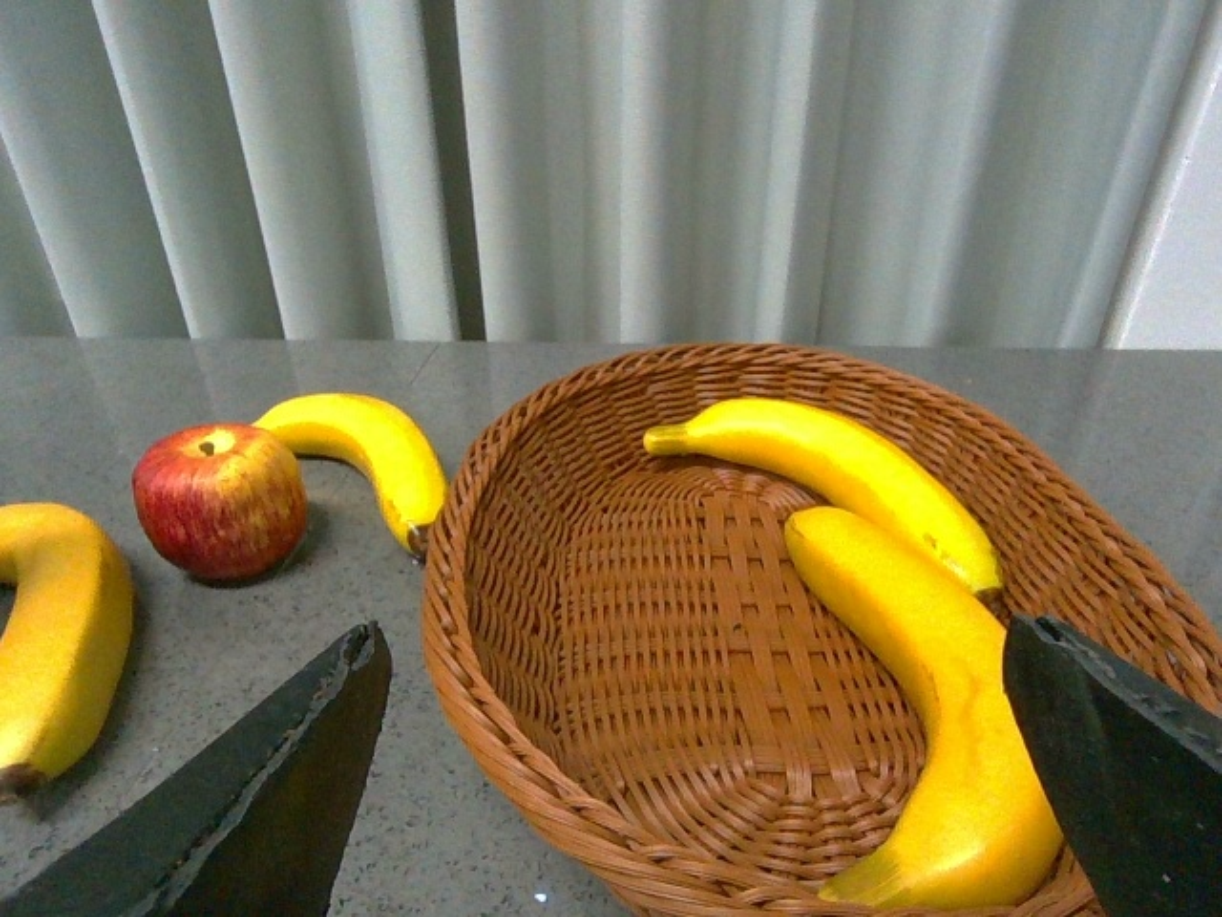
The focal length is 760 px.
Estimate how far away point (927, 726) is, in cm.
24.4
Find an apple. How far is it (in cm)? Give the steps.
Location: (218, 491)
Endpoints: (207, 424), (234, 580)
Span in pixels = √((234 − 207)² + (580 − 424)²) = 158 px
Actual span ≈ 7.5 cm
Depth = focal length × actual span / span in pixels = 760 × 7.5 / 158 = 36.1 cm
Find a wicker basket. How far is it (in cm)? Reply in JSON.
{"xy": [638, 669], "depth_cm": 29.7}
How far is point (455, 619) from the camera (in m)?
0.24
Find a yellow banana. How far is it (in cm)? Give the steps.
Location: (808, 444)
Endpoints: (697, 413), (988, 537)
Span in pixels = √((988 − 697)² + (537 − 413)²) = 316 px
Actual span ≈ 16.0 cm
Depth = focal length × actual span / span in pixels = 760 × 16.0 / 316 = 38.5 cm
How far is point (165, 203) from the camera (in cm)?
59.4
